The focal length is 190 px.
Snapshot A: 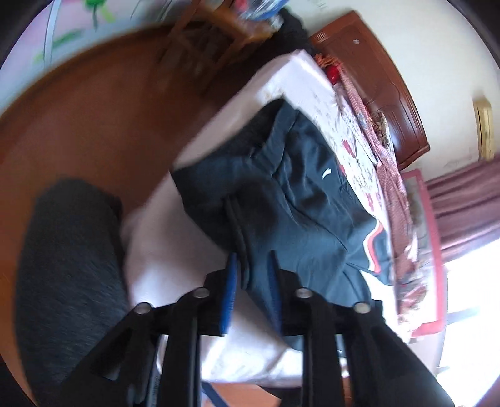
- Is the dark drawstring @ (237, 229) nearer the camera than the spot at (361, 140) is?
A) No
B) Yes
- B
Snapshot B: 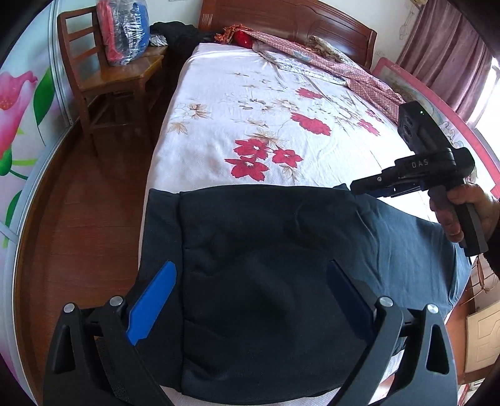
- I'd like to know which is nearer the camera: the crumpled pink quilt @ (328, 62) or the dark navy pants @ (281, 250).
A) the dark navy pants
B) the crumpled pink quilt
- A
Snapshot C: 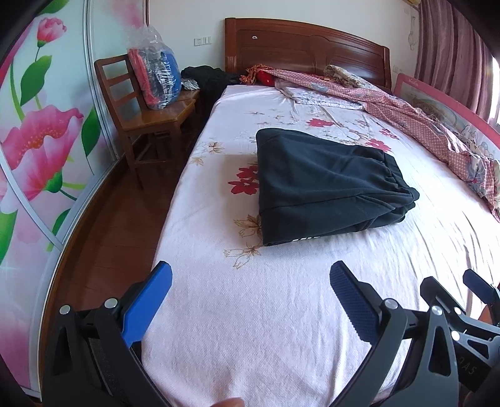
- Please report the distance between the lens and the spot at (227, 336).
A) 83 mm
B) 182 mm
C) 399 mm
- B
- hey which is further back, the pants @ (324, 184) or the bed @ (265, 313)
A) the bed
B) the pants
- B
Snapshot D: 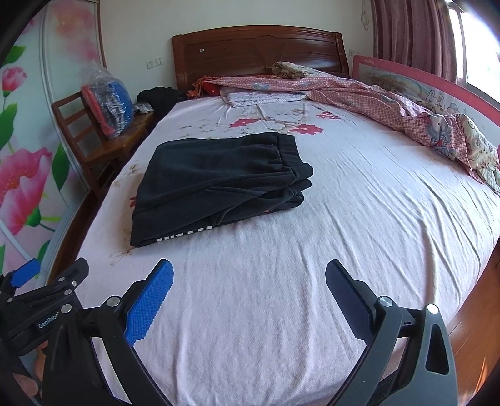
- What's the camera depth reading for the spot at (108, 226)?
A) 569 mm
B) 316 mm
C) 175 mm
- B
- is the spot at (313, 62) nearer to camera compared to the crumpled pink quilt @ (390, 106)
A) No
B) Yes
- A
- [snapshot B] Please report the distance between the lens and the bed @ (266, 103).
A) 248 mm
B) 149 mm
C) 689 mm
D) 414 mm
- D
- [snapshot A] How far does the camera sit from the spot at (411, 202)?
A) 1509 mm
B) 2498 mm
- A
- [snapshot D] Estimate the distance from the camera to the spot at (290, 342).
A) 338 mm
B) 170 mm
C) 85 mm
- B
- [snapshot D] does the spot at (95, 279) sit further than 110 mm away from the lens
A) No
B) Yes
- B
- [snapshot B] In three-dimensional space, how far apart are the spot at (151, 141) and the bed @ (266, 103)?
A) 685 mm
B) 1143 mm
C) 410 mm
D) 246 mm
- A
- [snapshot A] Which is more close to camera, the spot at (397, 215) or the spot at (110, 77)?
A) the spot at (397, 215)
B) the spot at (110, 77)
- B
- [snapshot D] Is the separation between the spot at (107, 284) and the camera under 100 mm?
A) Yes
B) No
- B
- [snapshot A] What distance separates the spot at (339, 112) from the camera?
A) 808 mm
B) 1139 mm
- A
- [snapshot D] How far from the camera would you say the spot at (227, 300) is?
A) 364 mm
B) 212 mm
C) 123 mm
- B
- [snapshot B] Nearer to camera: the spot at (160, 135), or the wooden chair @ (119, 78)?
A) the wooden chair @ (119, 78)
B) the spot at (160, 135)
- B
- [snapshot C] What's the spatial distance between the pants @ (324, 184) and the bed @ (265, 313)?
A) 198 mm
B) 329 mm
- A
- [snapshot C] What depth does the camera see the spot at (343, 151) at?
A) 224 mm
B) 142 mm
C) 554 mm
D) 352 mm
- D
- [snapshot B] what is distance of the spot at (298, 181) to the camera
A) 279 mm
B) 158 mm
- A
